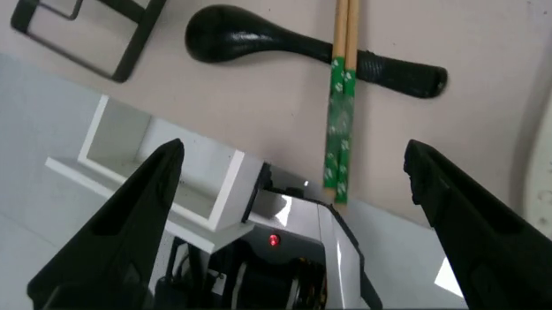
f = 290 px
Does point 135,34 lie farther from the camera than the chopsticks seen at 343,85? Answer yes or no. Yes.
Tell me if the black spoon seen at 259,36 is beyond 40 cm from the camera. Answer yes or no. No.
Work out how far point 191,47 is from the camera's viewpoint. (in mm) 174
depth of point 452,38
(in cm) 15.0
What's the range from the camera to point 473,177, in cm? 14.5
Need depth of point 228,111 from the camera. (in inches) 6.9
